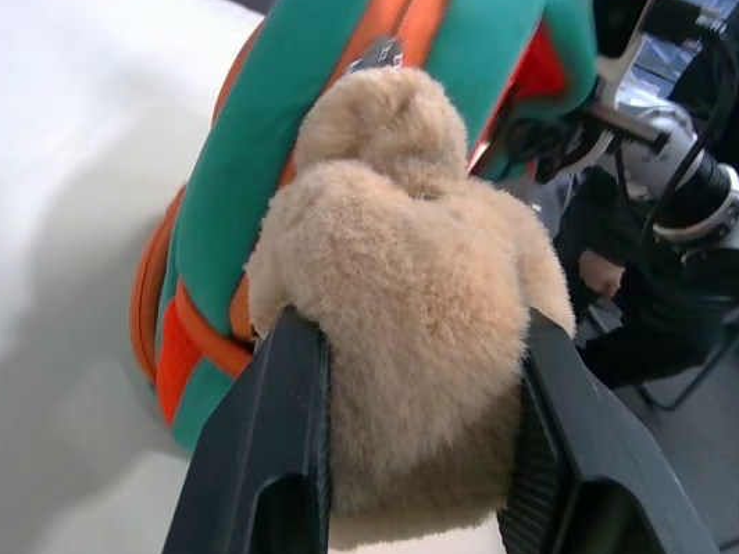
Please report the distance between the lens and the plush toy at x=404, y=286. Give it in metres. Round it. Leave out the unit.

0.07

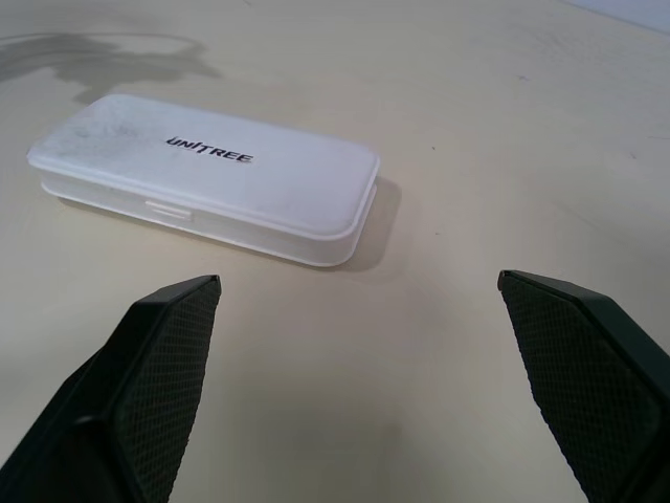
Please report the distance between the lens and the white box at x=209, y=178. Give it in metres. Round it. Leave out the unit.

0.20

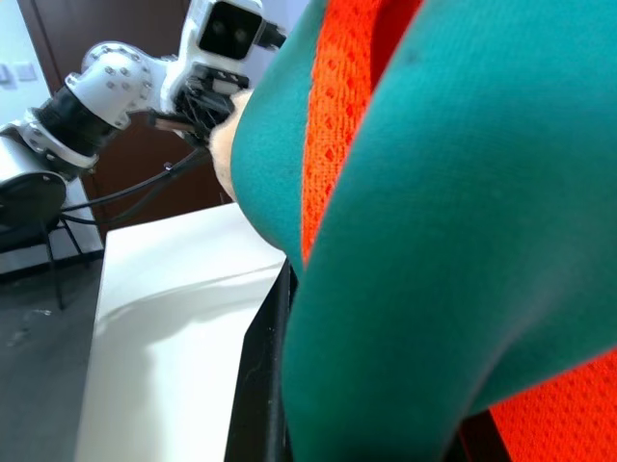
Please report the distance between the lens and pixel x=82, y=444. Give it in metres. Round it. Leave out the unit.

0.26

